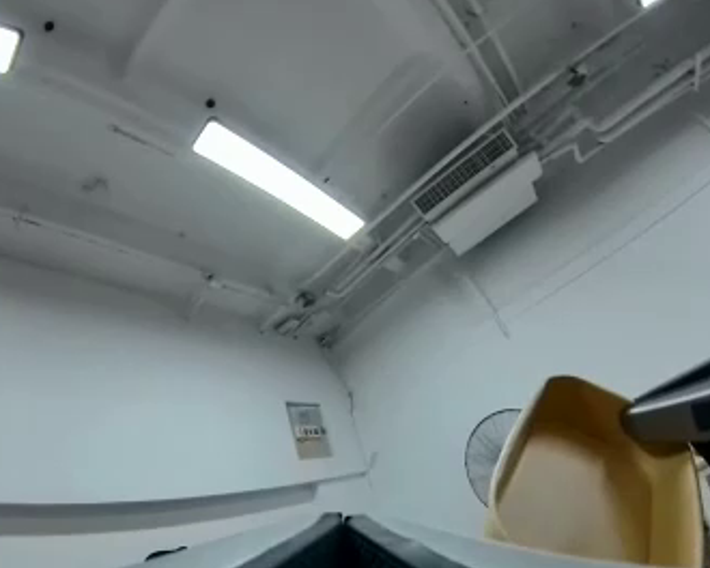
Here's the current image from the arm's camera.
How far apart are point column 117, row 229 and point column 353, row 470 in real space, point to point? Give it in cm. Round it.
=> 289
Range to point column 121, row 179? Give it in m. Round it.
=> 1.89
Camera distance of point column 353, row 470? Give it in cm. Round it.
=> 278
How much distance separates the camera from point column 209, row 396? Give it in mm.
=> 2185
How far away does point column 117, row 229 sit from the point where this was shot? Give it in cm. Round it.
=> 197
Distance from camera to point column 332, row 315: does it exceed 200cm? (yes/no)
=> yes
